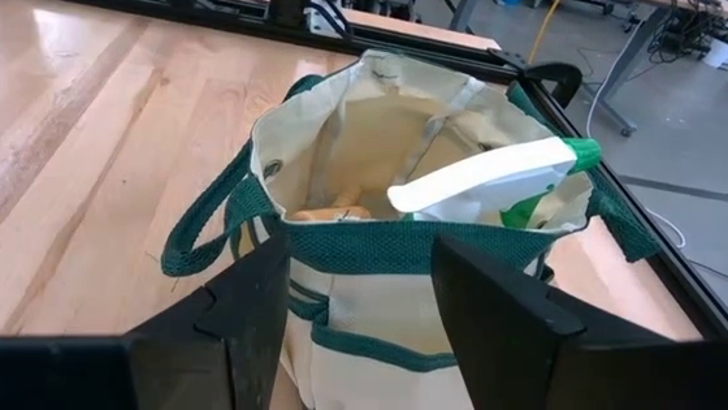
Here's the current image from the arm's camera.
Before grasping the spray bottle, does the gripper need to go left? No.
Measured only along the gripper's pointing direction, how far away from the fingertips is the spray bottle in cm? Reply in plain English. 6.2 centimetres from the fingertips.
